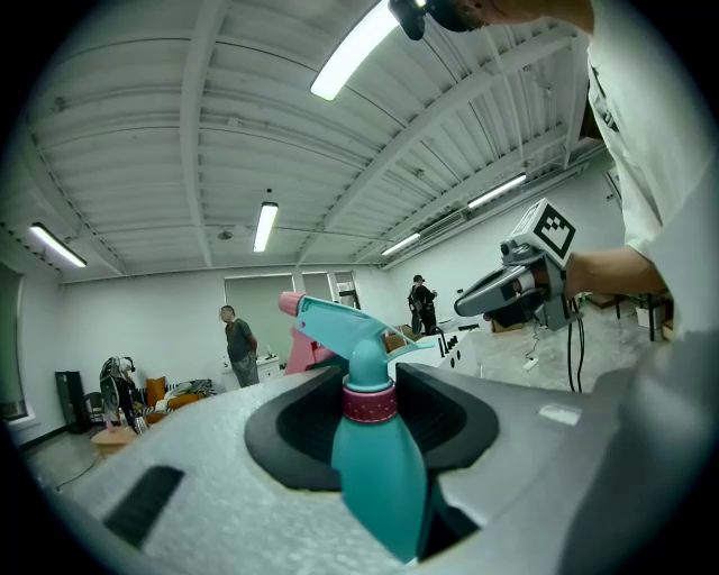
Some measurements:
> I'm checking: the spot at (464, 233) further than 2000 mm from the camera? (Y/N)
Y
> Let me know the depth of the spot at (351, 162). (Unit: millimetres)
1793 mm
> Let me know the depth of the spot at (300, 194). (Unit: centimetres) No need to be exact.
210 cm
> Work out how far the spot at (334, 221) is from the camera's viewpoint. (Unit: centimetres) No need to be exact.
269 cm
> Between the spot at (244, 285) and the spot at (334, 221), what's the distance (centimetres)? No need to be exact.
250 cm
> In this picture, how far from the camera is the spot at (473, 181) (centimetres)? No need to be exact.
239 cm
